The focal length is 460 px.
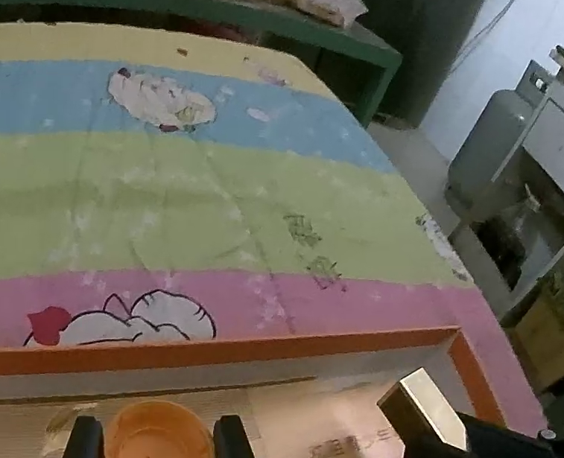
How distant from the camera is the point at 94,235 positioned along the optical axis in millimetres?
213

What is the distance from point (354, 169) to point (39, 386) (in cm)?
30.3

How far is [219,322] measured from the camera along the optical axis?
7.97 inches

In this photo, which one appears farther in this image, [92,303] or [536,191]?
[536,191]

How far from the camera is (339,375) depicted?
0.202m

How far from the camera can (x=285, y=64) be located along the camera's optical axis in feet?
1.741

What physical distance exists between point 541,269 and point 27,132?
4.332 feet

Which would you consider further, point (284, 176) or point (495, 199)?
point (495, 199)

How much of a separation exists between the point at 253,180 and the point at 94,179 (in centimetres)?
10.4

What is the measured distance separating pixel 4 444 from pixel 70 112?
0.781 ft

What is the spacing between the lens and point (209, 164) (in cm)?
29.9

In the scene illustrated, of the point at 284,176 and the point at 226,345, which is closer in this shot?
the point at 226,345

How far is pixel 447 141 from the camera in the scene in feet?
6.995

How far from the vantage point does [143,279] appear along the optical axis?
0.668 ft

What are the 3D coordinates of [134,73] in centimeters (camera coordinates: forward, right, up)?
(37.0, -12.0, 14.0)

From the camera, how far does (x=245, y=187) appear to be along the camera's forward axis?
293 mm

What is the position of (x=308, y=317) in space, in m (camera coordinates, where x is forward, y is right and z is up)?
(0.229, 0.014, -0.044)

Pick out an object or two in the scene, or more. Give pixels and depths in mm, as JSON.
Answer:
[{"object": "striped bedsheet", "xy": [91, 178], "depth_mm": 245}, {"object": "cardboard-lined tray", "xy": [106, 360], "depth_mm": 138}, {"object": "little orange cap", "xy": [158, 453], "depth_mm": 107}]
